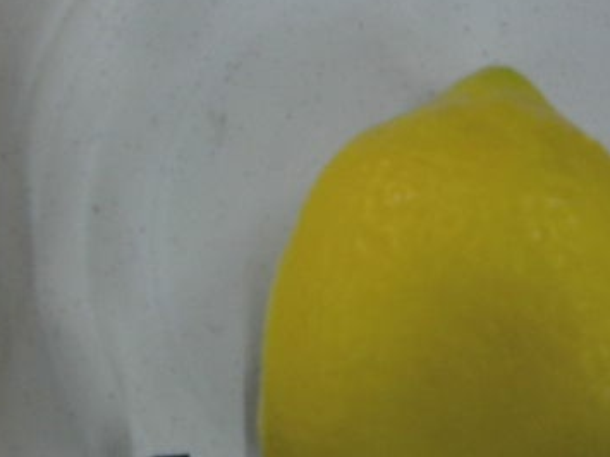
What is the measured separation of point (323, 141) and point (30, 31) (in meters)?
0.056

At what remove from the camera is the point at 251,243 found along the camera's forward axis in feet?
0.520

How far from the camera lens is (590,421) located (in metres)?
0.112

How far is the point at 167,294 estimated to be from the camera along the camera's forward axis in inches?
6.28

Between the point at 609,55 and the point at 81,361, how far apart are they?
0.120 meters

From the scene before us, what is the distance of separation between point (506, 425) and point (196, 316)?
6.9cm

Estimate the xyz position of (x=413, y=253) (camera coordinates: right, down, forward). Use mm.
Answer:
(15, 4, 112)

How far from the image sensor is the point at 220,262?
15.9 centimetres

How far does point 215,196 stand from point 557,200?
0.235ft

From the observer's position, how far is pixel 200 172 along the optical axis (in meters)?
0.157

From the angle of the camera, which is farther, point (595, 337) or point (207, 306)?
point (207, 306)

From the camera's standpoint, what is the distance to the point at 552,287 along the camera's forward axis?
0.109 m

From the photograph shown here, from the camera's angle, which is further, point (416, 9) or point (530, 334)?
point (416, 9)

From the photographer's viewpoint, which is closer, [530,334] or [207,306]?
[530,334]

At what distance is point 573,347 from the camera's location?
110mm

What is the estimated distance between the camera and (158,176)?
15.7 cm

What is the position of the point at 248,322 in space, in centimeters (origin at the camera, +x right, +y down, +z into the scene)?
(-1.1, 1.8, 16.0)

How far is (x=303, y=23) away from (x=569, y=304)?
3.00 inches

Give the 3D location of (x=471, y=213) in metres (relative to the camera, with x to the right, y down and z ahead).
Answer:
(0.023, -0.002, 0.110)

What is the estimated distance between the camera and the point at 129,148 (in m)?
0.156
